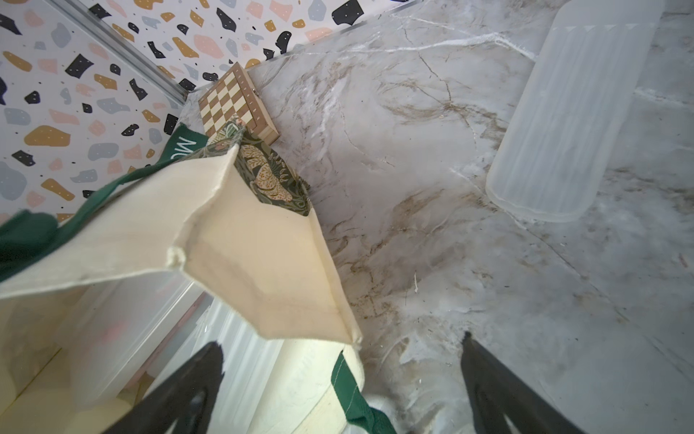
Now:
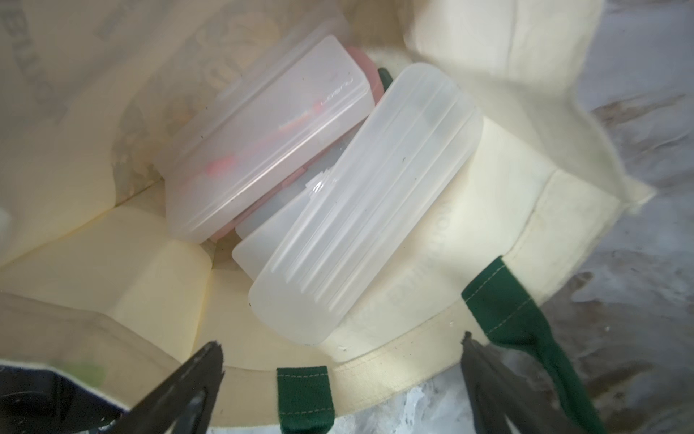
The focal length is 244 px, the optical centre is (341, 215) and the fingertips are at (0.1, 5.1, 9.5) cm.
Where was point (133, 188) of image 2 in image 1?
[37, 366]
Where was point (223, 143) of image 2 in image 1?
[113, 311]
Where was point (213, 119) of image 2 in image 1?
[101, 293]
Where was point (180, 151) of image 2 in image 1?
[77, 325]
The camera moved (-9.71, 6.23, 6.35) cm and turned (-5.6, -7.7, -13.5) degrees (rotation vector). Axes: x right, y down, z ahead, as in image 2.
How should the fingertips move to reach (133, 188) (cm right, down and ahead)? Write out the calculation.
Match in image 1: (37, 366)
Lens distortion: small, but non-square pixels can throw off triangulation
Estimated depth ~ 21.8 cm
Right of the camera ~ -18.7 cm
Down from the camera ~ -2.2 cm
From the fingertips = (right, down, depth) - fingertips = (-18.7, -2.2, 21.8) - (0.1, 5.1, 9.5) = (-18.8, -7.3, 12.3) cm
Would the fingertips close on that exact spot? no
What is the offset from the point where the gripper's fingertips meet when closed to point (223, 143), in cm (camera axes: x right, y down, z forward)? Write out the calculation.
Match in image 1: (113, 311)
Lens distortion: small, but non-square pixels can throw off triangulation
Estimated depth ~ 20.7 cm
Right of the camera ~ -10.0 cm
Down from the camera ~ -5.7 cm
From the fingertips = (right, down, depth) - fingertips = (-10.0, -5.7, 20.7) - (0.1, 5.1, 9.5) = (-10.1, -10.8, 11.2) cm
Would the fingertips close on that exact spot? no
